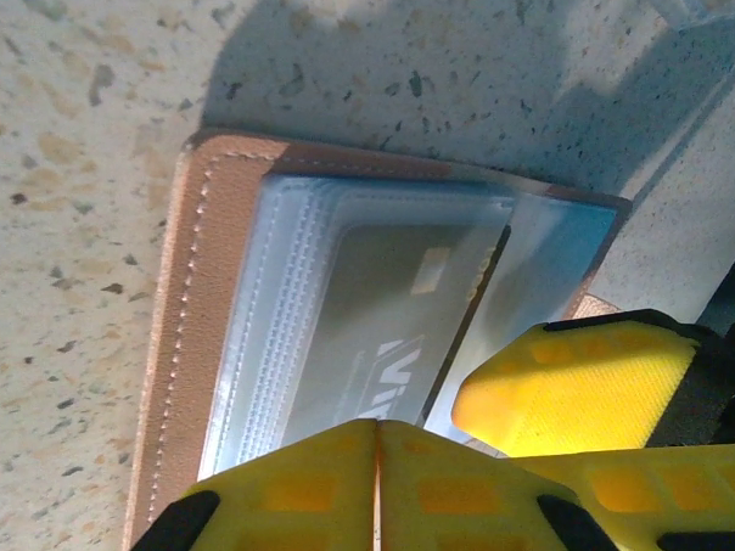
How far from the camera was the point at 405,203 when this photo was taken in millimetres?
88

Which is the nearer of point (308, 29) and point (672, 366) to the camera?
point (308, 29)

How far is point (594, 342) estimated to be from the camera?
0.133m

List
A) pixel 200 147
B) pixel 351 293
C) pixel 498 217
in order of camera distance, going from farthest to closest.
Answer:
1. pixel 498 217
2. pixel 351 293
3. pixel 200 147

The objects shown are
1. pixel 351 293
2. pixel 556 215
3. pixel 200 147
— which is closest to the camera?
pixel 200 147

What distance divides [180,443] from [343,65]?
74 millimetres

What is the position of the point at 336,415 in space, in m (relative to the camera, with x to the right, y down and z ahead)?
(-0.007, 0.031, 0.106)

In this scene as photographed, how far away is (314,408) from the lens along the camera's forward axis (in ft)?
0.327

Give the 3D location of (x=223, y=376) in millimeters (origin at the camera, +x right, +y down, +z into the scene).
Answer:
(-26, 18, 85)

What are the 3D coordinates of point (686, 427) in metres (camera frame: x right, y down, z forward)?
(0.088, 0.042, 0.128)

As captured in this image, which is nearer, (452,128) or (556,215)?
(452,128)

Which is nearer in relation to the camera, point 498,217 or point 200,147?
point 200,147

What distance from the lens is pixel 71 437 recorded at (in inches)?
3.12

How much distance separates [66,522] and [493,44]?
12.5cm

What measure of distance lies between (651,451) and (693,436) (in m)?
0.048

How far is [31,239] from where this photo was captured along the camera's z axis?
0.061 meters

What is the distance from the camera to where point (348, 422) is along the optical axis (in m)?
0.086

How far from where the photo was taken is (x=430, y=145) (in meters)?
0.101

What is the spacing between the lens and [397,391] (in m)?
0.120

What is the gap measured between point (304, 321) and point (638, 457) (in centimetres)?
7.2

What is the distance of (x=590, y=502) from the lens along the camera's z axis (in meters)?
0.088
